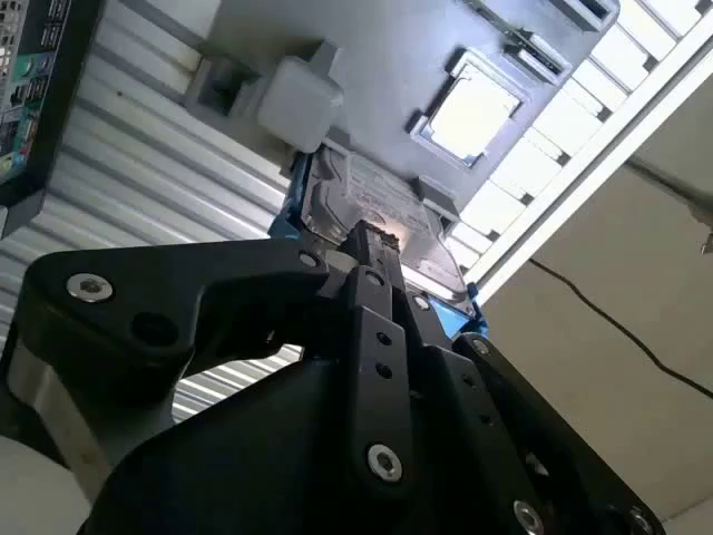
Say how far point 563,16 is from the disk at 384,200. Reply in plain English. It's about 16.4 cm.
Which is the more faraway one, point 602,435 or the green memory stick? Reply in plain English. I'd need a view that shows the green memory stick, and this one doesn't.
